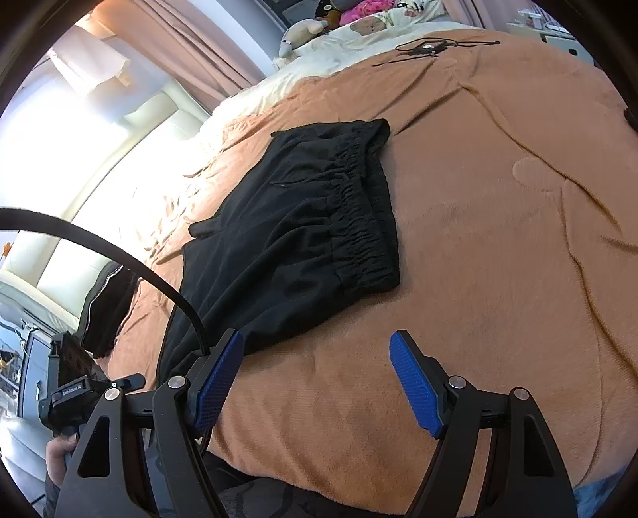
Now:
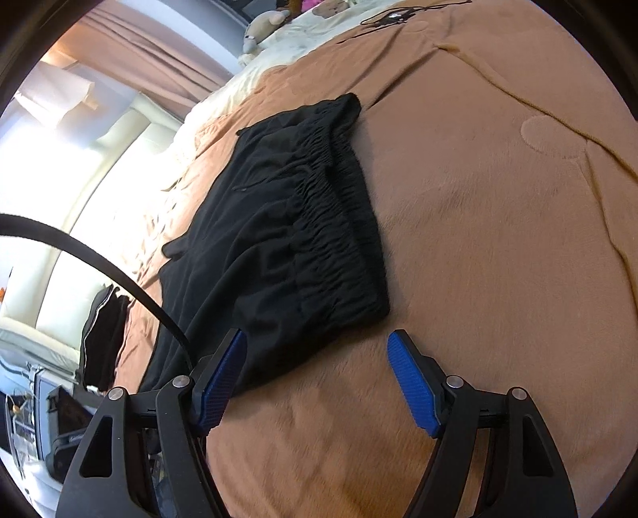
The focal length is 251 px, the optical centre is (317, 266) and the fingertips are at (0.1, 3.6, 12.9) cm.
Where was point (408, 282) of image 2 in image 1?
[414, 267]
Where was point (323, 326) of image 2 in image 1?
[352, 288]
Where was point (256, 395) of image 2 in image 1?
[282, 348]
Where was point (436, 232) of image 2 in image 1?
[437, 235]
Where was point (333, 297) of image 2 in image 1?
[361, 267]
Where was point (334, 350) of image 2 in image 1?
[356, 310]
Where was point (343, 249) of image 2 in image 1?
[370, 237]
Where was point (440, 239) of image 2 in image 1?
[439, 240]
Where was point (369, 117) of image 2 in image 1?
[396, 142]
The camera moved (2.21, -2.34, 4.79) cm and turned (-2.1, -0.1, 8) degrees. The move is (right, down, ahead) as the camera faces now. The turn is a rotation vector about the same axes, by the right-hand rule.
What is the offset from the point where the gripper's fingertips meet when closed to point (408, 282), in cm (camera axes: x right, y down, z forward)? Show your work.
In image 1: (414, 267)
Lens distortion: small
Corrected for the turn = (414, 267) rotated by (2.1, 0.1, -8) degrees = (413, 244)
Disparity in y = 244 - 282 = -38 px
Pixels from centre = 244 - 266 = -22 px
Depth = (focal length * move down - pixels from centre * move ahead) / disparity = (251 * (-2.34) - (-22) * 4.79) / (-38) = (-587.34 - (-105.38)) / (-38) = -481.96 / (-38) = 12.7 cm
Right of the camera ≈ 4.8 cm
Down from the camera ≈ 0.9 cm
From the fingertips = (right, down, depth) - fingertips = (4.8, 0.9, 12.7) - (0.1, 3.6, 12.9) = (4.7, -2.7, -0.2) cm
Would closing now pinch that exact spot? no
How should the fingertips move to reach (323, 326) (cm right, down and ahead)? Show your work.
In image 1: (352, 288)
Lens distortion: small
Corrected for the turn = (352, 288) rotated by (2.1, 0.1, -8) degrees = (354, 274)
Disparity in y = 274 - 326 = -52 px
Pixels from centre = 274 - 266 = 8 px
Depth = (focal length * move down - pixels from centre * move ahead) / disparity = (251 * (-2.34) - 8 * 4.79) / (-52) = (-587.34 - 38.32) / (-52) = -625.66 / (-52) = 12.0 cm
Right of the camera = (x - centre x) * depth / focal length = (323 - 317) * 12.0 / 251 = 0.3 cm
Down from the camera = (y - centre y) * depth / focal length = (326 - 266) * 12.0 / 251 = 2.9 cm
From the fingertips = (right, down, depth) - fingertips = (0.3, 2.9, 12.0) - (0.1, 3.6, 12.9) = (0.2, -0.7, -0.9) cm
Would closing now pinch that exact spot? yes
